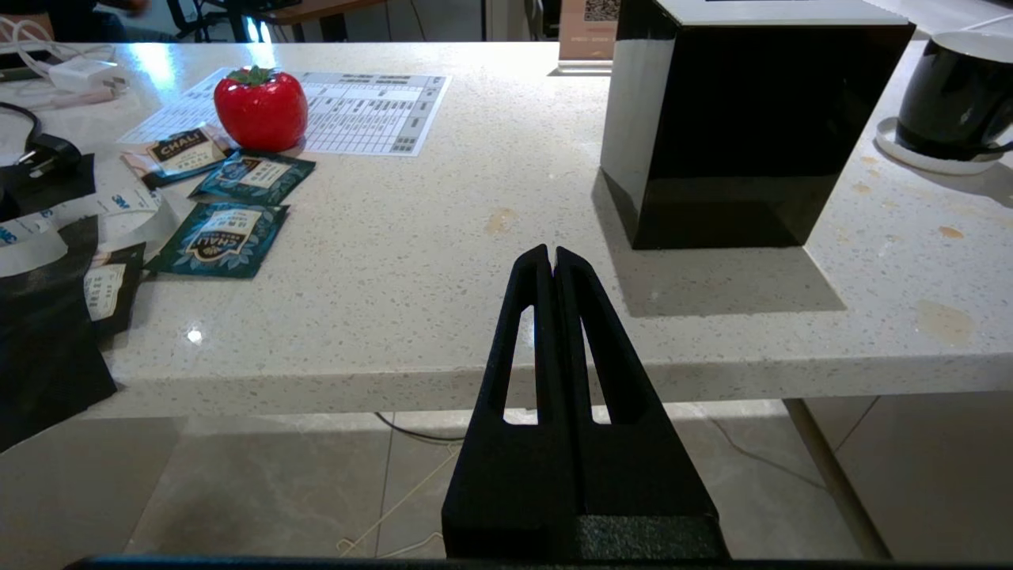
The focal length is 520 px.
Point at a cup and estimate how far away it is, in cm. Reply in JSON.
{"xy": [954, 117], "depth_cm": 45.4}
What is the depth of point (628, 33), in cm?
36.3
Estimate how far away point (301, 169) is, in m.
0.467
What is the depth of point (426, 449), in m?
1.254
